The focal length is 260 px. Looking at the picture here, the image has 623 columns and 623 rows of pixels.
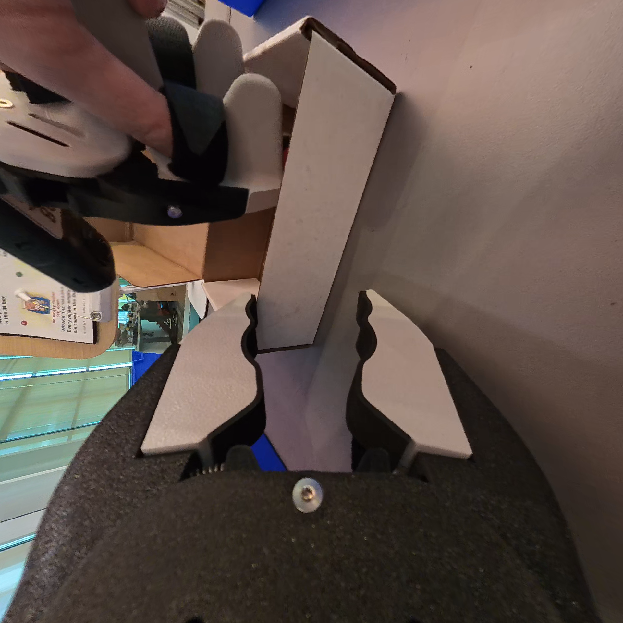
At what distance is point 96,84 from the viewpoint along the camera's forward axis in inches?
3.46

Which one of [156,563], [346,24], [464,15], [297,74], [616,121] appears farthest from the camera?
[346,24]

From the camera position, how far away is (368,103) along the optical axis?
0.403 feet

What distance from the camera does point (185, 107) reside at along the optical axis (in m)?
0.10

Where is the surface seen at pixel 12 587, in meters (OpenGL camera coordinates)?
(-2.297, -2.118, -2.008)

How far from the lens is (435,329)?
11.3cm

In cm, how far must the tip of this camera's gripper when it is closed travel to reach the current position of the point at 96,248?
14.1

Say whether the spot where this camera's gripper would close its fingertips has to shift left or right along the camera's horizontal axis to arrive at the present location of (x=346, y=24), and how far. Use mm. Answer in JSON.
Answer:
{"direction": "right", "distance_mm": 23}

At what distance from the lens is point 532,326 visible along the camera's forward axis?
0.09 m

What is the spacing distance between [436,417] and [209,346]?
0.240ft

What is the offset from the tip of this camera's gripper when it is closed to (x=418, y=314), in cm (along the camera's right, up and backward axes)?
(5.0, -1.0, 2.5)

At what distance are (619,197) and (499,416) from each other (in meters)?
0.07

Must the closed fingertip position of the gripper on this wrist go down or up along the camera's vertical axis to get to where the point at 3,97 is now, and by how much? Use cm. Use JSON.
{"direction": "up", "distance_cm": 7.8}

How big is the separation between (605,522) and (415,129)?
0.15m

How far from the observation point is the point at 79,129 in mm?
109

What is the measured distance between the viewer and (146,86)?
97 millimetres

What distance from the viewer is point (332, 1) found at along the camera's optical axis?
0.17m

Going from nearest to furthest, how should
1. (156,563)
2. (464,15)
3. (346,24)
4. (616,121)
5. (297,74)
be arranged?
1. (156,563)
2. (616,121)
3. (464,15)
4. (297,74)
5. (346,24)

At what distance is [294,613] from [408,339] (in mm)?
77

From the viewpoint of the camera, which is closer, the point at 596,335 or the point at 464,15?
the point at 596,335

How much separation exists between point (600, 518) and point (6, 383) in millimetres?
6052

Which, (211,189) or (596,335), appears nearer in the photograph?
(596,335)

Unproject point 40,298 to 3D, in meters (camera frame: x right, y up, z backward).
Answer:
(-0.345, 0.017, -0.333)

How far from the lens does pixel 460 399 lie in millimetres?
73

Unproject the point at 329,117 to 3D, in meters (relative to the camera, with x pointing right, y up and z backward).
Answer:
(0.008, 0.086, -0.116)

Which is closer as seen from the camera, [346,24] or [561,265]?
[561,265]

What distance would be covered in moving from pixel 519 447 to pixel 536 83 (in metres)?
0.11
